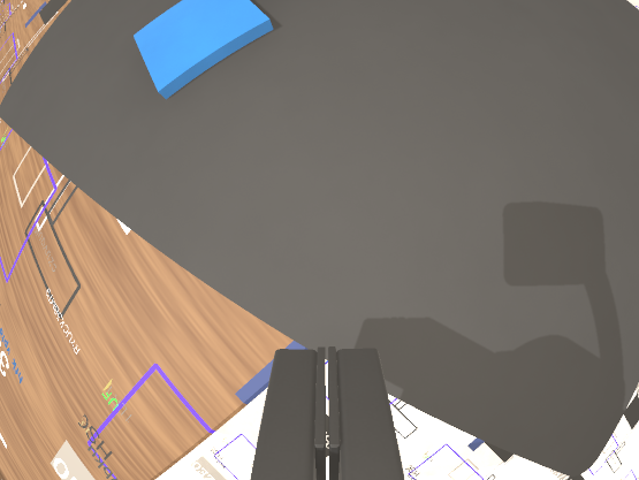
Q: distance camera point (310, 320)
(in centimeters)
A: 13.5 centimeters
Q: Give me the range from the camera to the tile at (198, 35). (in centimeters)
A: 15.9 centimeters
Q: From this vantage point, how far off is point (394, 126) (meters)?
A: 0.143 meters
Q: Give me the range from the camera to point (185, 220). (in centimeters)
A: 15.0 centimeters
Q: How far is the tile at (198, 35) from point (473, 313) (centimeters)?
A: 21.6 centimeters
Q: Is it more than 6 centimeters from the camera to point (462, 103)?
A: Yes
